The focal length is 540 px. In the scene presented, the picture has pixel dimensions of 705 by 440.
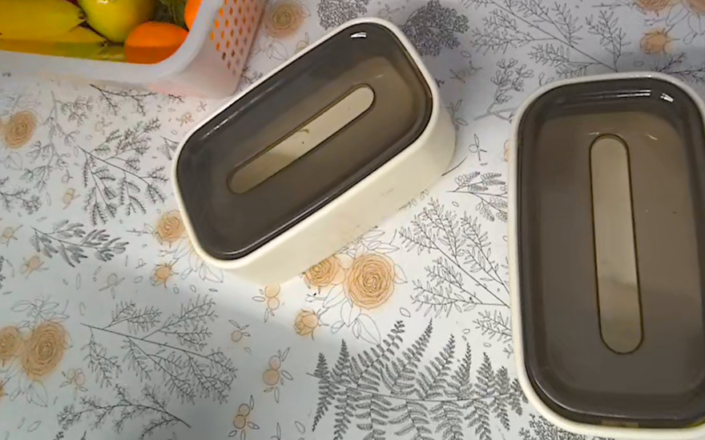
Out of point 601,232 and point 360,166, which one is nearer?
point 601,232

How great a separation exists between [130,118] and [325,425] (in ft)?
1.090

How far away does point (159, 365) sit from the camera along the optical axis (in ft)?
1.473

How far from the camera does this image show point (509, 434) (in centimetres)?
34.8

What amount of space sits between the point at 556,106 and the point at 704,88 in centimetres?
13.3

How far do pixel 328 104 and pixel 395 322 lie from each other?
0.156 m

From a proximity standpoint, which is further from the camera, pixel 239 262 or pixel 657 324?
pixel 239 262

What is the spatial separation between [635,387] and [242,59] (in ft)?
1.285

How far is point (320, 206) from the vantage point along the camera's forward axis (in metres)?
0.361

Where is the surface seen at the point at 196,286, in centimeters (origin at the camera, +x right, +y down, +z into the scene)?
(-12.5, 5.0, 45.9)

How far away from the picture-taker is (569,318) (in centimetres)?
29.1

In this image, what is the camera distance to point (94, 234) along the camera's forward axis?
50.9 cm

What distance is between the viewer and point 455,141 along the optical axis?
16.36 inches

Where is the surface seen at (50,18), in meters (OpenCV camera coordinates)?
(-0.242, -0.154, 0.457)

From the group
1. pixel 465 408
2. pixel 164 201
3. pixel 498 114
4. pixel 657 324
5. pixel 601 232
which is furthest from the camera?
pixel 164 201

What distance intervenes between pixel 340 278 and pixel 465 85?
0.176 meters

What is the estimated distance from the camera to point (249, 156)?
397 mm

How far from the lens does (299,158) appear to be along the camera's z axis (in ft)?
1.257

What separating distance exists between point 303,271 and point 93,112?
284mm

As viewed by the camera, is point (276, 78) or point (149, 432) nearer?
point (276, 78)

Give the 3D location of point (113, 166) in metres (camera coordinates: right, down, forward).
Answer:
(-0.220, -0.047, 0.526)

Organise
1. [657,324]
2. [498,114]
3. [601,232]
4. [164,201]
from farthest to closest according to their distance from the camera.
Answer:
[164,201] → [498,114] → [601,232] → [657,324]

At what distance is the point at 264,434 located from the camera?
403 millimetres
